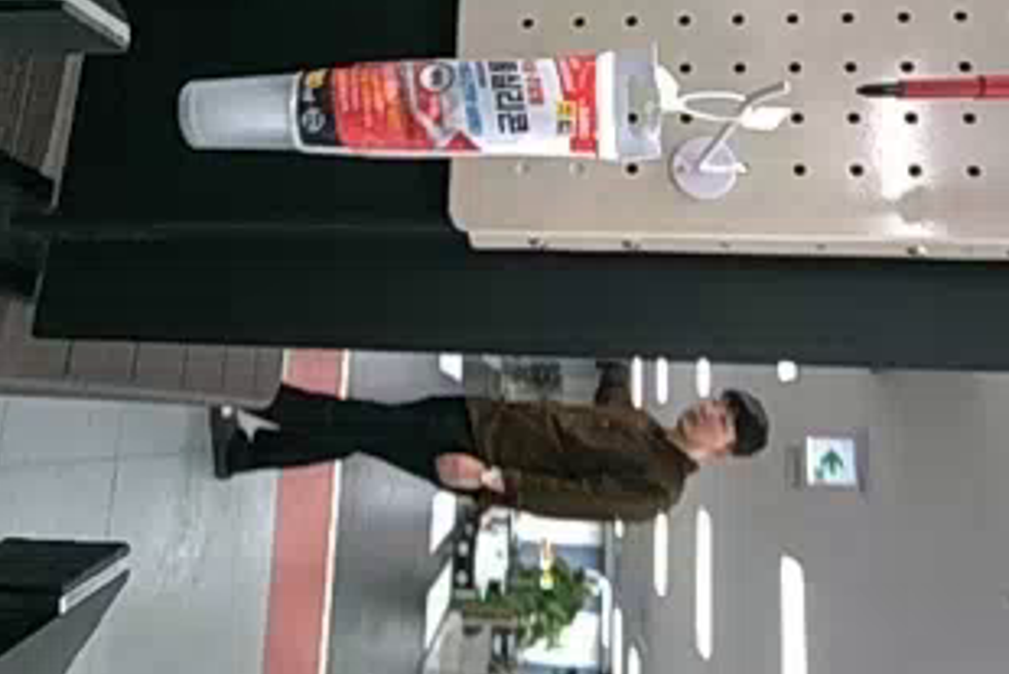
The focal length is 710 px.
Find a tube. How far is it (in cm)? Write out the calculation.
Pixel: (554, 109)
Edges: (180, 104), (659, 104)
Size in the image = 659 - 180 = 479 px
Physical size ≈ 19.9 cm
Depth = focal length × physical size / size in the image = 710 × 19.9 / 479 = 29.5 cm
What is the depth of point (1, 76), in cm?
41.2
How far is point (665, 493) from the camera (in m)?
2.191
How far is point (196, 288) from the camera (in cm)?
42.7
